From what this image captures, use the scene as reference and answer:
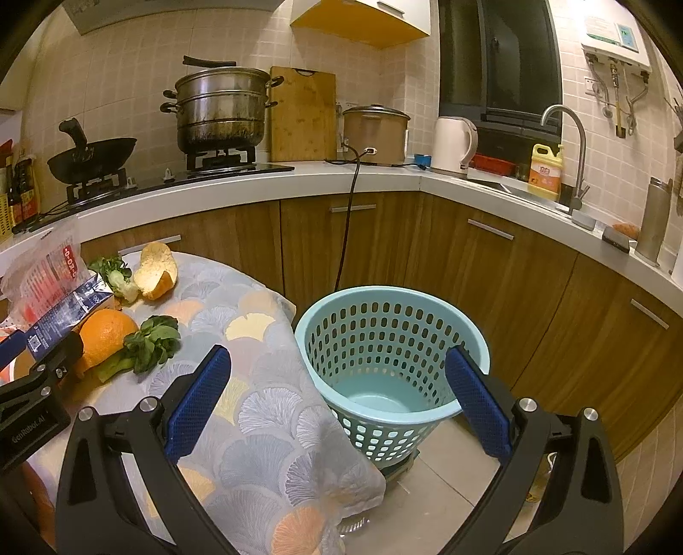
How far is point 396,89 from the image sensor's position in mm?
1037

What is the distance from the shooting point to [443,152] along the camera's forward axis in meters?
0.872

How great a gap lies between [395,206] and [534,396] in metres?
0.706

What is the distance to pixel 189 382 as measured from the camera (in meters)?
0.077

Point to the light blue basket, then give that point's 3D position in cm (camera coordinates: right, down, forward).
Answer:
(393,342), at (10.0, 12.1, 48.4)

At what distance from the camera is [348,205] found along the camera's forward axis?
614 mm

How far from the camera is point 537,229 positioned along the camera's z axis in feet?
1.555

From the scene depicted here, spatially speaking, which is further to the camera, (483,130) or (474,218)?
(483,130)

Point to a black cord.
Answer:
(347, 222)

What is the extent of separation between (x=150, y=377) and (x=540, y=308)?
749 millimetres

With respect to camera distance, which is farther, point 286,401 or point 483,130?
point 483,130

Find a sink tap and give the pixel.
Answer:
(582, 149)

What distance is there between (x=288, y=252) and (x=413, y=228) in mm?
434

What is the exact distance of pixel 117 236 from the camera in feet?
1.211

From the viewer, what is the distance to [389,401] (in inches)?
19.54

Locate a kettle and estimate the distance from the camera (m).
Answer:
[455, 145], 0.829 m

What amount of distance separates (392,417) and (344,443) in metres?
0.055

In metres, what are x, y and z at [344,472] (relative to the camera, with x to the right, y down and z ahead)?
(0.004, 0.185, 0.201)

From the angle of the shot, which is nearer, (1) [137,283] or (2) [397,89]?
(1) [137,283]

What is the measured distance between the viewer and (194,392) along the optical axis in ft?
0.244

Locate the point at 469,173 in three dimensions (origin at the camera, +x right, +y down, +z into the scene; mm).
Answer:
(554, -450, 967)
